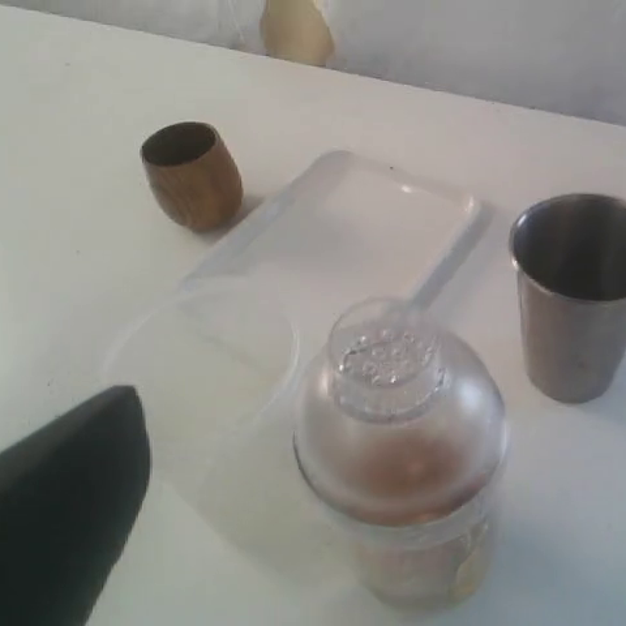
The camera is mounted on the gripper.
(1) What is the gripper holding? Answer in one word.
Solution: Nothing
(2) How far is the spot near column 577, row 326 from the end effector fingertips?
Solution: 25.0 centimeters
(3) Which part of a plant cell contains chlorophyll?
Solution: The chloroplasts
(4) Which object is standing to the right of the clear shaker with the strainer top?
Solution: A metal cup is standing to the right of the clear shaker.
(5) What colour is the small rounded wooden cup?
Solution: Brown
